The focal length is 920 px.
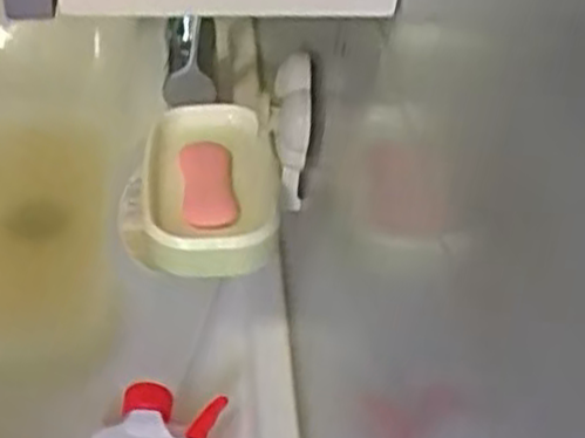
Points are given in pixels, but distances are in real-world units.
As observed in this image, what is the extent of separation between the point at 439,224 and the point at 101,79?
566 millimetres

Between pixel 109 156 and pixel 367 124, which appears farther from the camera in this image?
pixel 109 156

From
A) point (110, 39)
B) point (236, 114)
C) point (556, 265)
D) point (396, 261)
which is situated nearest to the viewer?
point (556, 265)

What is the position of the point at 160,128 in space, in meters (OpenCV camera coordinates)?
(-0.088, -0.060, 0.619)

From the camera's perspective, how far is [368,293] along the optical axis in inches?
23.24

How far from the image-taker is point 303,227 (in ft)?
2.013

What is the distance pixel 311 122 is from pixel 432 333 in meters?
0.150

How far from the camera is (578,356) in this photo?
1.784 feet

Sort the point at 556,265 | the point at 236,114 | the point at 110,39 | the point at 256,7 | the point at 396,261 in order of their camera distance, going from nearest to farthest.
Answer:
the point at 256,7, the point at 556,265, the point at 396,261, the point at 236,114, the point at 110,39

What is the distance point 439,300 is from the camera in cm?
56.7

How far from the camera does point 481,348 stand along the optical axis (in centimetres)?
57.0

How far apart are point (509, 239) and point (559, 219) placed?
30 millimetres

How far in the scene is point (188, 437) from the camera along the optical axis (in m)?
0.566

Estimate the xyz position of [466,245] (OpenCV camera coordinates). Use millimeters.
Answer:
(97, 16, 535)

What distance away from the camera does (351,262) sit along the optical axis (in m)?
0.590

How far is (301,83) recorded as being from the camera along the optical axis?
21.48 inches

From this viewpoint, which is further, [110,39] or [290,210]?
[110,39]

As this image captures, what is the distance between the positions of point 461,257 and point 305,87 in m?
0.131

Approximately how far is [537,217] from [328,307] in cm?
16.5

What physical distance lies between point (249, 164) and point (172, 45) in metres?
0.250

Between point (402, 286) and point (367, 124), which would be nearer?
point (402, 286)

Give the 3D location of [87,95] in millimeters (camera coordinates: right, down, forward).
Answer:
(-227, -137, 1022)

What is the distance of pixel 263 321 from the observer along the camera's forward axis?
64.6 cm
